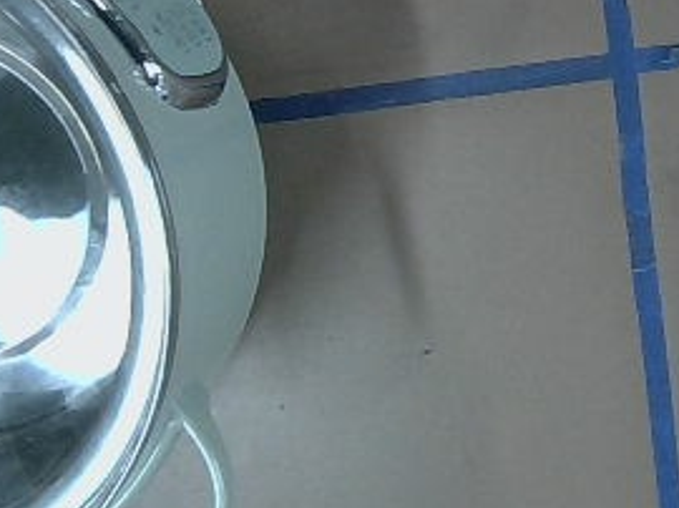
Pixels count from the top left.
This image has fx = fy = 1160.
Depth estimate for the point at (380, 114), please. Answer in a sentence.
The camera is 46.0 centimeters from the point at (380, 114).
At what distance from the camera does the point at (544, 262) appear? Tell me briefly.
Somewhere near 46.6 centimeters.
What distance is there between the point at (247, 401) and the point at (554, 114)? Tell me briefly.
Around 17.7 centimeters, point to point.
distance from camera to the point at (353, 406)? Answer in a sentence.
The camera is 49.6 centimeters from the point at (353, 406).
